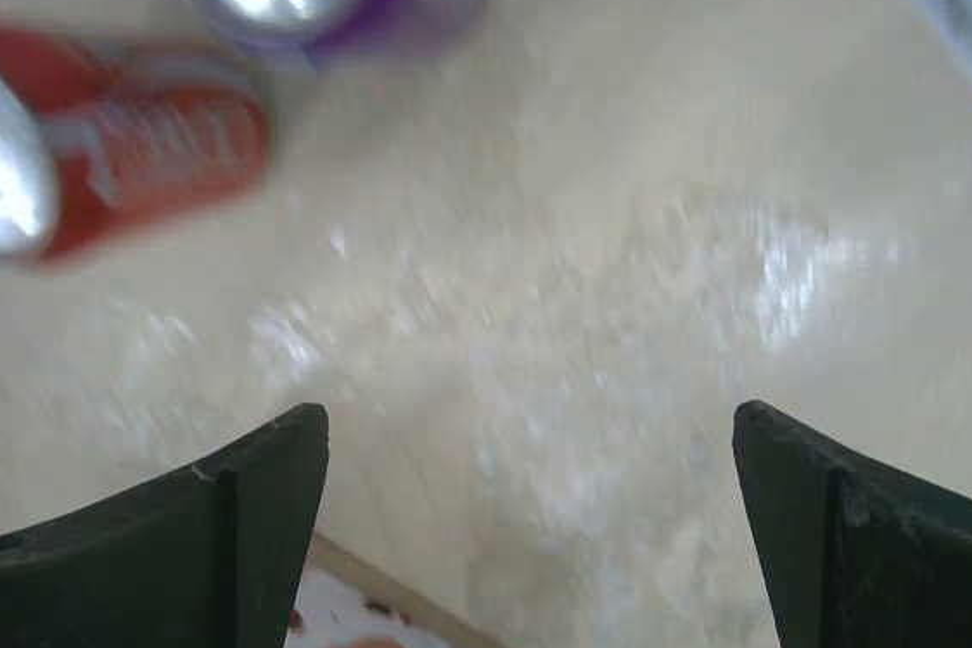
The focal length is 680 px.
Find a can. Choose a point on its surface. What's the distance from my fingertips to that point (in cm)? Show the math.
Where the fingertips would meet: pixel (530, 414), depth ≈ 15.0 cm
Can: pixel (102, 135), depth ≈ 17.3 cm
Ahead = object depth - fingertip depth = 17.3 - 15.0 = 2.3 cm
Right of the fingertips ≈ -11.0 cm
Down from the fingertips ≈ -6.9 cm
Total distance = √(ahead² + right² + down²) = √(2.3² + (-11.0)² + (-6.9)²) = 13.2 cm
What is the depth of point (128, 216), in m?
0.189
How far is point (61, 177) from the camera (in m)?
0.165
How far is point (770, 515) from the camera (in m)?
0.126
